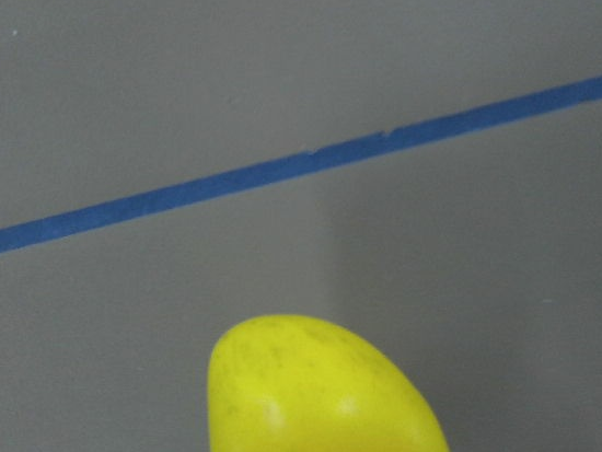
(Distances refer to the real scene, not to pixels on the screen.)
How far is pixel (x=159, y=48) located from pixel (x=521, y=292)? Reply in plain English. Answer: About 7.4 inches apart.
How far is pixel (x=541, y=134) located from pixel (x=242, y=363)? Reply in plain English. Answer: About 6.3 inches apart.
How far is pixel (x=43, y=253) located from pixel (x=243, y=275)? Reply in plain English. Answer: About 3.4 inches apart.
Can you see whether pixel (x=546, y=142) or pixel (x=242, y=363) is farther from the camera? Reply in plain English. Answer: Pixel (x=546, y=142) is further.
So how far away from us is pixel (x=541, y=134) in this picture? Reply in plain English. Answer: Looks like 8.7 inches.
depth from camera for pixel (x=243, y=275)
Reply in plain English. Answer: Roughly 8.5 inches.
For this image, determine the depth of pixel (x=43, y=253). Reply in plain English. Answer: Depth: 8.5 inches.
